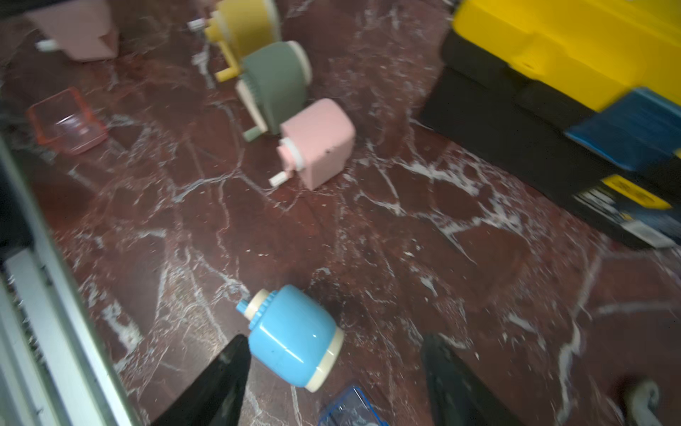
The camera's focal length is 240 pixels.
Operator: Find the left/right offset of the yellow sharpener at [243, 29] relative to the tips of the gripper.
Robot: left 0.112 metres
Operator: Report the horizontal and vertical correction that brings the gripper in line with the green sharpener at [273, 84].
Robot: left 0.069 metres and up 0.085 metres
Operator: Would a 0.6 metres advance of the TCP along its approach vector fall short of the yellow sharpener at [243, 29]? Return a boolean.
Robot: false
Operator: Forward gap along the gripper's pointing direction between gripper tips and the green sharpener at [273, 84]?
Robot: 0.226 metres
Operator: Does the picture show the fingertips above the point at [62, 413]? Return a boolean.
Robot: true
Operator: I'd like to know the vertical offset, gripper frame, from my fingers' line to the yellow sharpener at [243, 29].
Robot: up 0.140 metres
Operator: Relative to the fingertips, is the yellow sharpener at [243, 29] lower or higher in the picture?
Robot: higher
